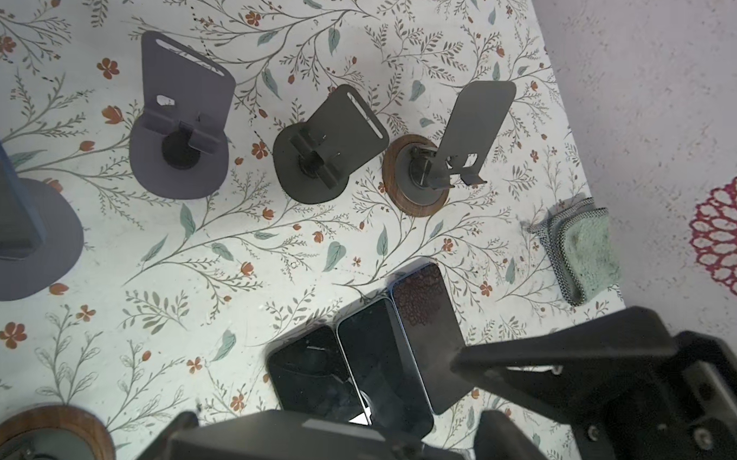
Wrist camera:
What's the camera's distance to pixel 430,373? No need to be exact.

39 centimetres.

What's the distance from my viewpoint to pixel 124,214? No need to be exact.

29 centimetres.

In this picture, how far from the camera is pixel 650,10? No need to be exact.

51 centimetres.

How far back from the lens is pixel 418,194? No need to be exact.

41 centimetres.

